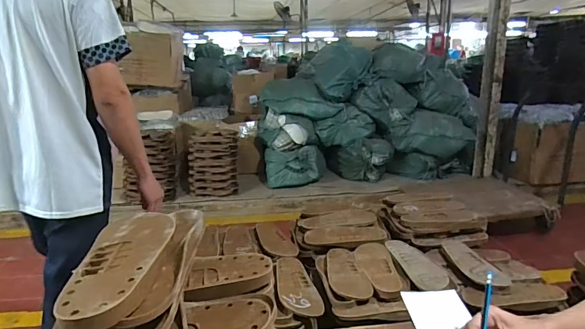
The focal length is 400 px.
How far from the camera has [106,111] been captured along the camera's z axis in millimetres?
933

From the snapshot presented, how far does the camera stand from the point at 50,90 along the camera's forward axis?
899mm

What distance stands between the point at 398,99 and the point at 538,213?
3.547 ft

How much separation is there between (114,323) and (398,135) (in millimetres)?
2660

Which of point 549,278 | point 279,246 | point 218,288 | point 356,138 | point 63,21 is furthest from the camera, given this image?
point 356,138

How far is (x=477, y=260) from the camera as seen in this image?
3.713ft

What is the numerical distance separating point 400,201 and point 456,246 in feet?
1.062

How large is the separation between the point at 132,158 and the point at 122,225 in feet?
1.811

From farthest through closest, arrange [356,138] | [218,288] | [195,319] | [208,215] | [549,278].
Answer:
1. [356,138]
2. [208,215]
3. [549,278]
4. [218,288]
5. [195,319]

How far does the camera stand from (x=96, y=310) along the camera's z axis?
332 millimetres

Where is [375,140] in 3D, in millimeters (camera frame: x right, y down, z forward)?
(585, -165, 2772)

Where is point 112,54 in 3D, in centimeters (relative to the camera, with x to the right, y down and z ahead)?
(-42.2, -25.8, 92.7)

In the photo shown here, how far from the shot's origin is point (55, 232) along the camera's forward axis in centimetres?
100.7

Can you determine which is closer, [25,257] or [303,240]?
[303,240]

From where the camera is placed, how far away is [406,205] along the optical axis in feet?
4.799

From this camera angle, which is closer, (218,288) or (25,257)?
(218,288)

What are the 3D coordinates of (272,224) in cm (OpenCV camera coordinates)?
(-7.4, 22.0, 145.7)

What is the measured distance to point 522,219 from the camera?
88.12 inches

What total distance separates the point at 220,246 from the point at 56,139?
567mm

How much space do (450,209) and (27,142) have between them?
1308mm

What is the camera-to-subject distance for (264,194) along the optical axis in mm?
2694

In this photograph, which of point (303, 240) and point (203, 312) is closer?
point (203, 312)

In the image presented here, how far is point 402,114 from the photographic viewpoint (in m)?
2.734
